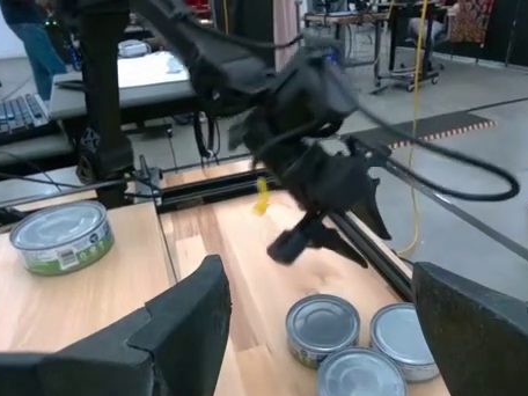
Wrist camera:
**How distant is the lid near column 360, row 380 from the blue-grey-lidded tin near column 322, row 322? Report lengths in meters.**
Around 0.08 m.

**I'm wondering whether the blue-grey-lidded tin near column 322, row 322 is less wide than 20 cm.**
Yes.

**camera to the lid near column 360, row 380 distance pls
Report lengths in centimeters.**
It's roughly 37 cm from the lens.

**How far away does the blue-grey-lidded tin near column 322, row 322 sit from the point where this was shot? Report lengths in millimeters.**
Roughly 434 mm.

